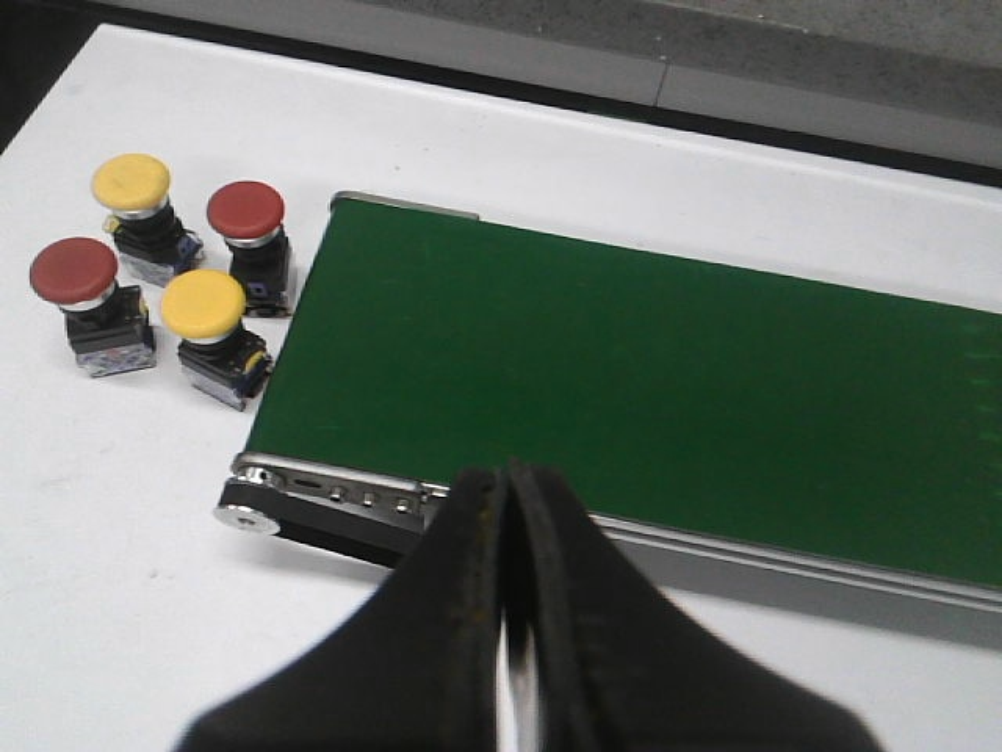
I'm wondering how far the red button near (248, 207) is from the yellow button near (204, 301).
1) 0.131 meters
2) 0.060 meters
2)

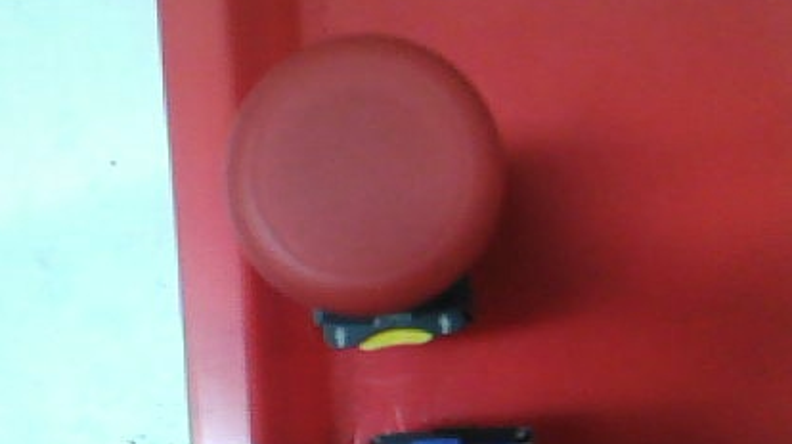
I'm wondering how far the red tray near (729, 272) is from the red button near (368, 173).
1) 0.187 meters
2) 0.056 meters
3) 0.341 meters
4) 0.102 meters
4)

